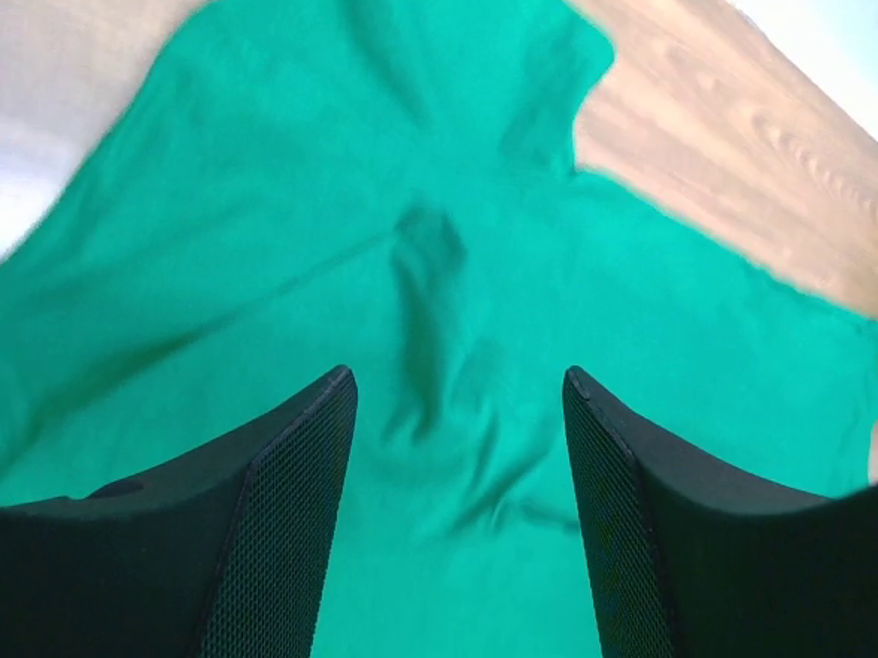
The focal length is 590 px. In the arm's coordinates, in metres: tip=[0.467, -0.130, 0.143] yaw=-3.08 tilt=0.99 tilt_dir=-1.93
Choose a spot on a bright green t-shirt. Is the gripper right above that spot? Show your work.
Bright green t-shirt: at (447, 240)
Where the gripper would land: (316, 348)
Error right in the picture: about 0.063 m
Error up in the picture: about 0.050 m
Picture right, in the arm's axes = (cos(yaw), sin(yaw)) = (cos(-3.08), sin(-3.08)) = (-0.998, -0.062)
Picture up, in the arm's axes = (-sin(yaw), cos(yaw)) = (0.062, -0.998)
Move = error right * picture right + error up * picture up = 0.063 * (-0.998, -0.062) + 0.050 * (0.062, -0.998) = (-0.060, -0.054) m
New position = tip + move = (0.467, -0.130) + (-0.060, -0.054) = (0.407, -0.184) m
Length of the move = sqrt((-0.060)^2 + (-0.054)^2) = 0.081 m
Lined up (within 0.02 m)? 0.081 >= 0.02, so no
